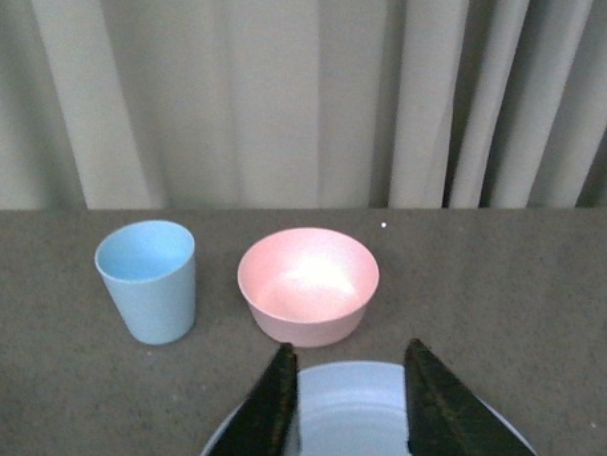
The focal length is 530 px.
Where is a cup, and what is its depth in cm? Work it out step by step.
Position in the image: (144, 259)
Edge pixels: (144, 221), (144, 342)
Span in pixels = 342 − 221 = 121 px
Actual span ≈ 9.8 cm
Depth = focal length × actual span / span in pixels = 530 × 9.8 / 121 = 42.9 cm
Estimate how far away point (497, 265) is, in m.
0.521
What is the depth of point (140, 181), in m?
0.567
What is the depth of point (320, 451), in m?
0.352
